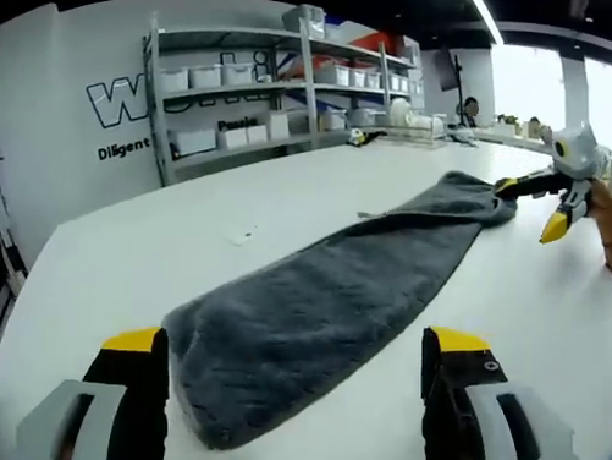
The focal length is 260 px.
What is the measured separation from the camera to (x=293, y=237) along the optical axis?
41.0cm

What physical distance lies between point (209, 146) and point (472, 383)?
2480mm

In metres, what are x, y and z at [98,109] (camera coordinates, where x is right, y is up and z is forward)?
(-1.862, 1.068, 1.578)

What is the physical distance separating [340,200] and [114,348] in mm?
518

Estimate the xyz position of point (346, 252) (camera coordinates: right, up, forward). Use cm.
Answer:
(5.3, -3.0, 33.8)

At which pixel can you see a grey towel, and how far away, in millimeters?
(337,305), 252 millimeters

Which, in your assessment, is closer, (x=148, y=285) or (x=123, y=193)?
(x=148, y=285)

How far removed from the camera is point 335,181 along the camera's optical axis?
699mm

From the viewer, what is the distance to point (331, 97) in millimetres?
3383

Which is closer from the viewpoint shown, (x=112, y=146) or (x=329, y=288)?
(x=329, y=288)

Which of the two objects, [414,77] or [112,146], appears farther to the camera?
[414,77]

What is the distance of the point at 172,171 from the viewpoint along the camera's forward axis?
1838mm

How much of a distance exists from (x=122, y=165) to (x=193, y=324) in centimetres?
242.3

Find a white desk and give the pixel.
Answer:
(142, 256)

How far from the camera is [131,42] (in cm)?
154.1

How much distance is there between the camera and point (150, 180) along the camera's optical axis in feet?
7.056

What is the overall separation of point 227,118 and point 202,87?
64.0 cm

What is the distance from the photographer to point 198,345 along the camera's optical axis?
190mm

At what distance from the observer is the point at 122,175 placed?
1936mm
